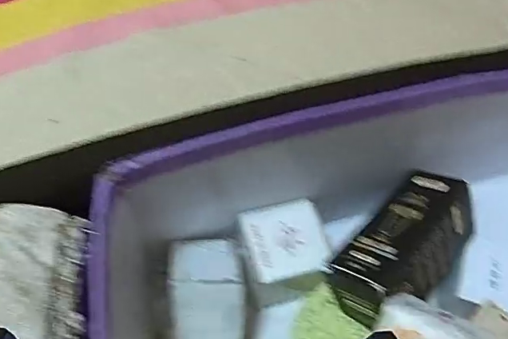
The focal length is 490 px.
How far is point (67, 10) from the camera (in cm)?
25.1
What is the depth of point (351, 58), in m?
0.220
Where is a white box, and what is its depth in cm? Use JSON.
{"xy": [206, 280], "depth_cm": 21.8}
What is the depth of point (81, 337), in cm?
15.8
